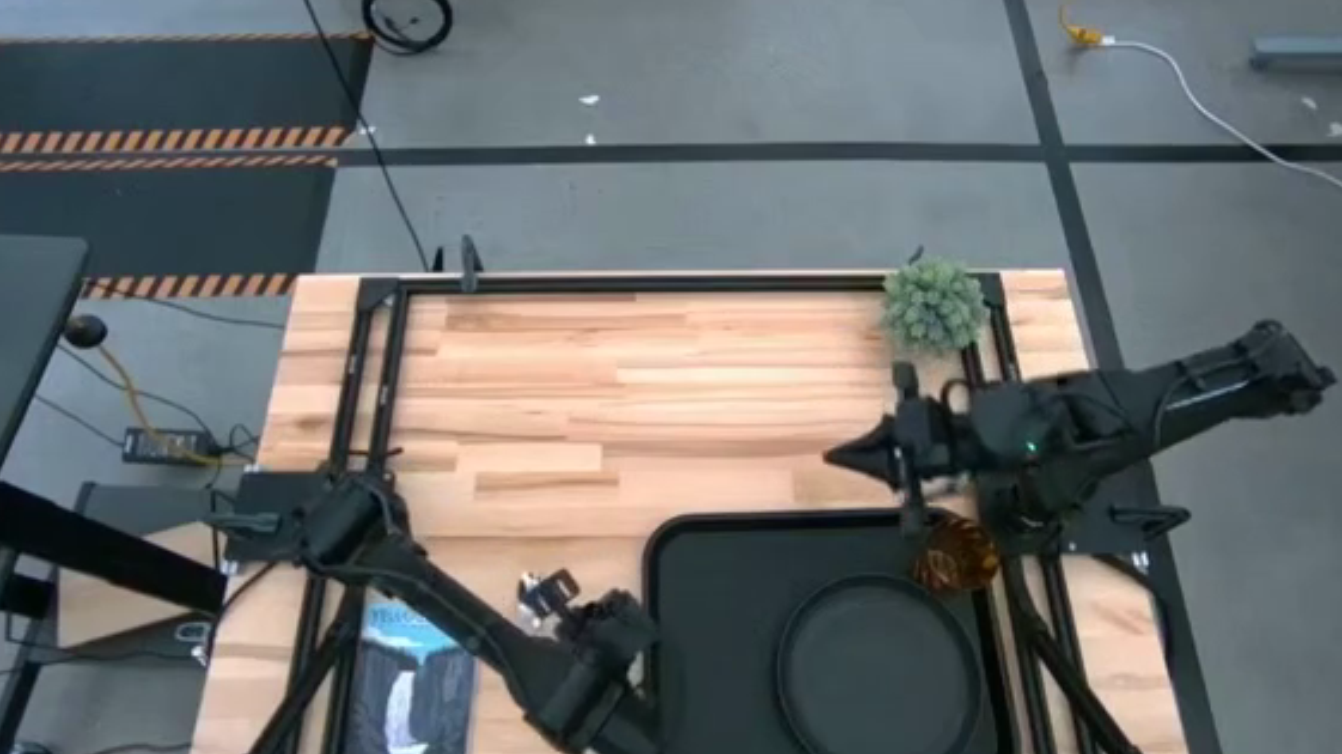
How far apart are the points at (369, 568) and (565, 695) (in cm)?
19.5
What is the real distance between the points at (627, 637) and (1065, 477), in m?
0.54
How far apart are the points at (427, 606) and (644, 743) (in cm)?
23.5
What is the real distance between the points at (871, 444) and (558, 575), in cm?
35.7
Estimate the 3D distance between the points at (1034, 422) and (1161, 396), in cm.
16.0
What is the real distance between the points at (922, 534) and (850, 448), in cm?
11.6
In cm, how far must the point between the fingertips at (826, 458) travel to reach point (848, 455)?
2.6
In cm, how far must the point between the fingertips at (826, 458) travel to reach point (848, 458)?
2.6
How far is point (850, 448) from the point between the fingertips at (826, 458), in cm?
2.9
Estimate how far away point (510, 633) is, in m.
0.65
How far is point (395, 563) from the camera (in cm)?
63.2
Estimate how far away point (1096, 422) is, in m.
0.68
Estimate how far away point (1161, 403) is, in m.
0.69
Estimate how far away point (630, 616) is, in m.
0.79
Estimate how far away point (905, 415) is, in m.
0.70
